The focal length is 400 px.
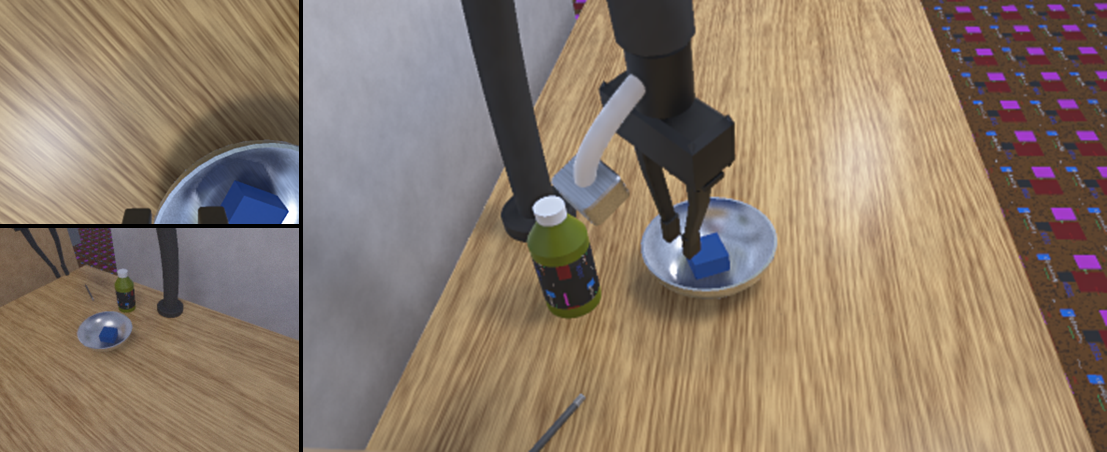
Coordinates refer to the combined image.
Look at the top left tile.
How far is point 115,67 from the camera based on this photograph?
270 millimetres

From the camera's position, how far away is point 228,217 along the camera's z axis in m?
0.293

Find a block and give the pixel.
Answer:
[253, 216]

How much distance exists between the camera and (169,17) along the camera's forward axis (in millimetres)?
263

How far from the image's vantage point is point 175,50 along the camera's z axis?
0.271 metres

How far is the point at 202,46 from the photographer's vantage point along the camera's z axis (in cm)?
27.2

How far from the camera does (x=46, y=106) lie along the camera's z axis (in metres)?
0.274

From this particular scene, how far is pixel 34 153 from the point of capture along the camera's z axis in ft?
0.933
